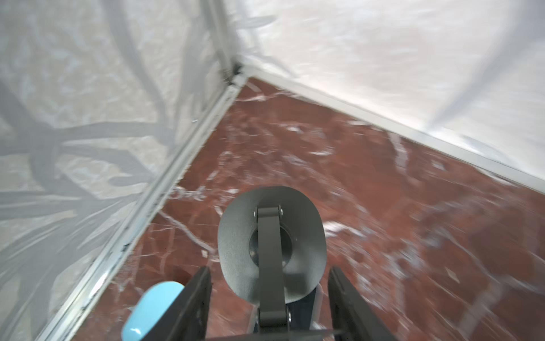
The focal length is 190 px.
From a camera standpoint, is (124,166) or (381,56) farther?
(124,166)

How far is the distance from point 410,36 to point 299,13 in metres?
0.149

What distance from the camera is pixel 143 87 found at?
28.4 centimetres

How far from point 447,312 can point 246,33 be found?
0.485 meters

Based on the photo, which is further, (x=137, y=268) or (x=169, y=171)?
(x=169, y=171)

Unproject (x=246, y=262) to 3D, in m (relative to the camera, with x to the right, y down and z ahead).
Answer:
(-0.020, 0.067, 0.147)

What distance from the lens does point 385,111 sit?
33.9 cm

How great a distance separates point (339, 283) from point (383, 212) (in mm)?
238

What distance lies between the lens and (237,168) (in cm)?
31.1

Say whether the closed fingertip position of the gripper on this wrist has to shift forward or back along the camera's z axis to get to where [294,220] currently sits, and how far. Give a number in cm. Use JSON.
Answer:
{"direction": "forward", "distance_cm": 5.5}

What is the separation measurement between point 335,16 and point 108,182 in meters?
0.400

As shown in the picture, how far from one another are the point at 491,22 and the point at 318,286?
0.324m

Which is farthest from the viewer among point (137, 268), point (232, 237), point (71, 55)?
point (137, 268)

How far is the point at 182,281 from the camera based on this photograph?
0.257m

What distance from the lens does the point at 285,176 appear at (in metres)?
0.301

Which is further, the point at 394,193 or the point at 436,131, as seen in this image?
the point at 436,131

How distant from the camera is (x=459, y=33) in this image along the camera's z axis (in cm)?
21.3

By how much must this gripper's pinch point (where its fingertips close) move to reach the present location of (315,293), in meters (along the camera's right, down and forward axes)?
(0.055, 0.091, 0.142)

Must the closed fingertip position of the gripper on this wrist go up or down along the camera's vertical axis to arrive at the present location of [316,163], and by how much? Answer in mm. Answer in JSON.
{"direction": "up", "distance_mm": 60}

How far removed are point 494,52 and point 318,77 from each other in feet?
0.715

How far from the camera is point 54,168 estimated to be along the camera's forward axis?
0.229 meters

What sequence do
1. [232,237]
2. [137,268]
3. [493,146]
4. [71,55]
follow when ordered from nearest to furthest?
[232,237]
[71,55]
[137,268]
[493,146]

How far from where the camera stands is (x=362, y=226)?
26.9 centimetres

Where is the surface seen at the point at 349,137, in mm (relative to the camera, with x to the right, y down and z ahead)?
(130, -50, 318)

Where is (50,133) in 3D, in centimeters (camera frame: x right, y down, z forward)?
(-24.8, -3.8, 21.3)

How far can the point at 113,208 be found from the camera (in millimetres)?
319

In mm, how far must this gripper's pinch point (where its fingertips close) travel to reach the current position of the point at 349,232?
207
